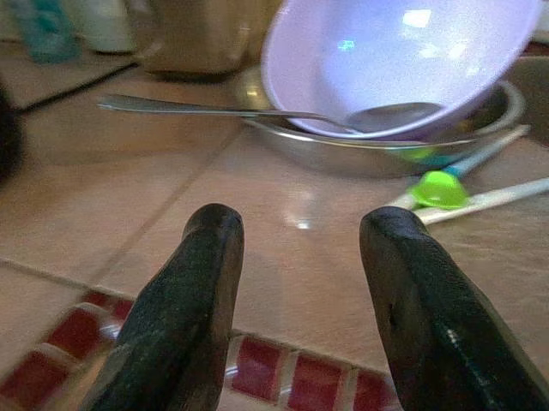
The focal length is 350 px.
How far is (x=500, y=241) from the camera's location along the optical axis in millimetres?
152

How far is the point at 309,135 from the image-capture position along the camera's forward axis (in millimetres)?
167

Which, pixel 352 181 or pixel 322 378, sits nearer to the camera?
pixel 322 378

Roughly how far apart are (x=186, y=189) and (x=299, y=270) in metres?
0.087

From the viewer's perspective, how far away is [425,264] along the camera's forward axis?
6.9cm

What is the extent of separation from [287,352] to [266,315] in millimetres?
16

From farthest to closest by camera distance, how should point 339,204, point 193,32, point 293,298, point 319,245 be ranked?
point 193,32
point 339,204
point 319,245
point 293,298

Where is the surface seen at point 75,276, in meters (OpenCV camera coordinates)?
(-0.086, 0.030, 0.145)

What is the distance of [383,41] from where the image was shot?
0.788 ft

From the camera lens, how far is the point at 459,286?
63 mm

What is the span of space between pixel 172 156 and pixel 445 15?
7.56 inches

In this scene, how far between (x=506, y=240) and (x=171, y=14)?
303mm

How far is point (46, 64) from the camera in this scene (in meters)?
0.414

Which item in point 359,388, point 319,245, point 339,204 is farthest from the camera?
point 339,204

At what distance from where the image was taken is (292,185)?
193 millimetres

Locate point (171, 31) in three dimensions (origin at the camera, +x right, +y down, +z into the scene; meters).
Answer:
(-0.095, -0.157, 0.304)

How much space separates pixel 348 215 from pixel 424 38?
14.1cm

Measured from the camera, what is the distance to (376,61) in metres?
0.246

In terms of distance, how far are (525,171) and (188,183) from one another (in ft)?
0.634

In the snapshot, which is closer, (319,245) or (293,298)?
(293,298)

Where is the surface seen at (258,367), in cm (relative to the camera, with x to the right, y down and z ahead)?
(-0.6, 5.4, 11.4)

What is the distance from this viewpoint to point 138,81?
1.134ft

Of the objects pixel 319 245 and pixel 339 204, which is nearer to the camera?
pixel 319 245
